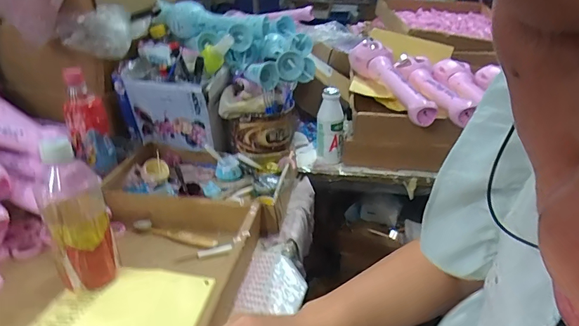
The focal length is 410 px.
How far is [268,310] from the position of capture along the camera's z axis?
476 millimetres

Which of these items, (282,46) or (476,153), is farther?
(282,46)

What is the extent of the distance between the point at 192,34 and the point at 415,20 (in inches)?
34.71

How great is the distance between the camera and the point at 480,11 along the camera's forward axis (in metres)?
1.429

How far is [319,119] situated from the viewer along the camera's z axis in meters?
0.775

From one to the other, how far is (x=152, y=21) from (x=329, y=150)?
1.403 feet

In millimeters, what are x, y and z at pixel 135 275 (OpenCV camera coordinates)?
(-193, 141, 509)

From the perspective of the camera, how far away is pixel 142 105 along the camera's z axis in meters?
0.737

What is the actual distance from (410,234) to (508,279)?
743 mm

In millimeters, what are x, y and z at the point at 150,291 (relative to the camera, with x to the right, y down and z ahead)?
(-168, 156, 489)

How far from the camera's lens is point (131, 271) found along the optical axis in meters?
0.512

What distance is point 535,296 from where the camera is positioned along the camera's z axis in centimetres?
22.2

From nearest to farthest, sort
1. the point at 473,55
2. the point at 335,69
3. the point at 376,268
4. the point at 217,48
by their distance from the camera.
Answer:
the point at 376,268, the point at 217,48, the point at 335,69, the point at 473,55

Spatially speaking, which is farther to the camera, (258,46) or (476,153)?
(258,46)

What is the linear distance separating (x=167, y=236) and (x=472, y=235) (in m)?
0.437

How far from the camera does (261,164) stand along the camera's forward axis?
75.7 cm

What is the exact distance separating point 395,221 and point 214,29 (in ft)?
2.042

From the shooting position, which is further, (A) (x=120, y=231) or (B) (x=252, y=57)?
(B) (x=252, y=57)

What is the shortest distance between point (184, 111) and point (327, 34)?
24.34 inches

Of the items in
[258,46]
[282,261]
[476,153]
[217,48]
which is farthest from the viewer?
[258,46]

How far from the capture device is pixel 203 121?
2.341 ft

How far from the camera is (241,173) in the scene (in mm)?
735

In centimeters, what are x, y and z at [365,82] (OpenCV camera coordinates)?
(17.4, -18.5, 93.3)
